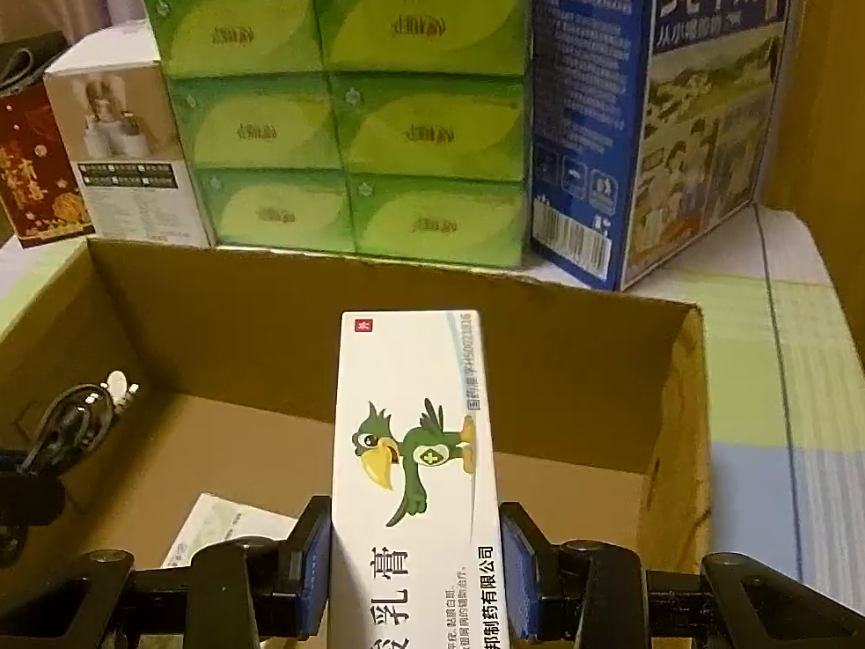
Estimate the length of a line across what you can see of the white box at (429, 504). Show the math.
True size ≈ 3.3 cm
Edges: (333, 504), (496, 504)
Size in pixels = 496 − 333 = 163 px
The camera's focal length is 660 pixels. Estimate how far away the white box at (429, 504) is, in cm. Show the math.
Distance from the camera = focal length × true size ÷ size in pixels = 660 × 3.3 ÷ 163 = 13.4 cm
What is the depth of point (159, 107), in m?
0.445
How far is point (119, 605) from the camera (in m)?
0.077
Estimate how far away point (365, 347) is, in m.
0.158
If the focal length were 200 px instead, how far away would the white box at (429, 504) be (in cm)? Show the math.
Distance from the camera = focal length × true size ÷ size in pixels = 200 × 3.3 ÷ 163 = 4.0 cm
